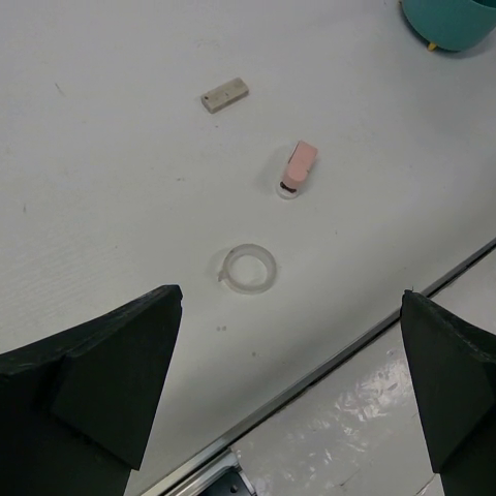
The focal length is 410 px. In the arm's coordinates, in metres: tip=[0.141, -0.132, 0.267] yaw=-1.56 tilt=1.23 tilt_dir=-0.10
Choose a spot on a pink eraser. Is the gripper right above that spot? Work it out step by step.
Pink eraser: at (300, 168)
Spot straight below the gripper: (214, 354)
Gap right in the image ≈ 0.069 m
Gap up in the image ≈ 0.188 m
Image right, in the arm's axes = (cos(yaw), sin(yaw)) = (cos(-1.56), sin(-1.56)) = (0.011, -1.000)
Image up, in the arm's axes = (-sin(yaw), cos(yaw)) = (1.000, 0.011)
Move = gap right × image right + gap up × image up = 0.069 × (0.011, -1.000) + 0.188 × (1.000, 0.011) = (0.189, -0.067) m
Goal = tip + move = (0.141, -0.132) + (0.189, -0.067) = (0.330, -0.199) m
Distance to move = √(0.189² + (-0.067)²) = 0.201 m
Lined up (within 0.02 m)? 0.201 ≥ 0.02, so no
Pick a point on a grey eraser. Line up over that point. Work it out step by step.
Grey eraser: at (224, 95)
Spot straight below the gripper: (214, 354)
Gap right in the image ≈ -0.014 m (measured in the arm's xy plane; from this camera angle, the point appears right of the landing spot)
Gap up in the image ≈ 0.281 m
Image right, in the arm's axes = (cos(yaw), sin(yaw)) = (cos(-1.56), sin(-1.56)) = (0.011, -1.000)
Image up, in the arm's axes = (-sin(yaw), cos(yaw)) = (1.000, 0.011)
Move = gap right × image right + gap up × image up = -0.014 × (0.011, -1.000) + 0.281 × (1.000, 0.011) = (0.281, 0.017) m
Goal = tip + move = (0.141, -0.132) + (0.281, 0.017) = (0.422, -0.115) m
Distance to move = √(0.281² + 0.017²) = 0.282 m
Lined up already (within 0.02 m)? 0.282 ≥ 0.02, so no
